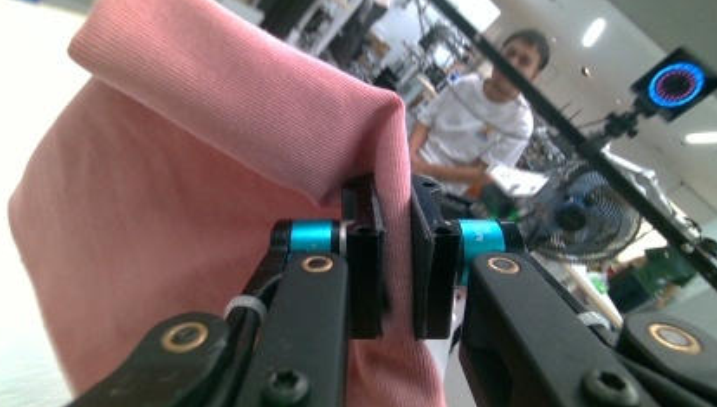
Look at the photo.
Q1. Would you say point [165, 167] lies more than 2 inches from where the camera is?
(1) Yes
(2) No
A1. 1

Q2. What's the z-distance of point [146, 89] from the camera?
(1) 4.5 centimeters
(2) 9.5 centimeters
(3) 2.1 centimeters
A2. 2

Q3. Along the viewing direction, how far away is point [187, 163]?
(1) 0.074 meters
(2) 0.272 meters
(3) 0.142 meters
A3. 3

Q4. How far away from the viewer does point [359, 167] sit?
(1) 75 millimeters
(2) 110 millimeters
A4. 2

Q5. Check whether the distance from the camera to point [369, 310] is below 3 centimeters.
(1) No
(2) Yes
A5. 1

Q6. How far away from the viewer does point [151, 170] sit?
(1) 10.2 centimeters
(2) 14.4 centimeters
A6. 2

